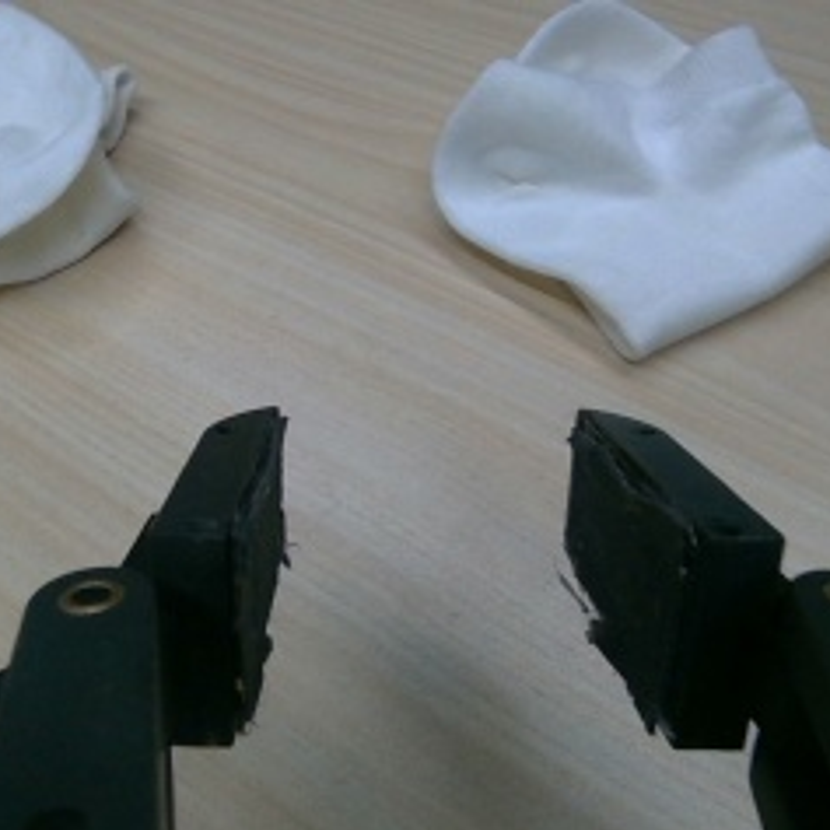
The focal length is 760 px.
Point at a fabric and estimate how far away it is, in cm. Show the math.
Position in the image: (642, 176)
Endpoints: (525, 47), (760, 298)
Apparent size = √((760 − 525)² + (298 − 47)²) = 344 px
True size ≈ 8.8 cm
Depth = focal length × true size ÷ apparent size = 760 × 8.8 ÷ 344 = 19.4 cm
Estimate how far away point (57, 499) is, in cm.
15.0
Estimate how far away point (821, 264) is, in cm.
18.5
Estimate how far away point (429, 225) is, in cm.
19.4
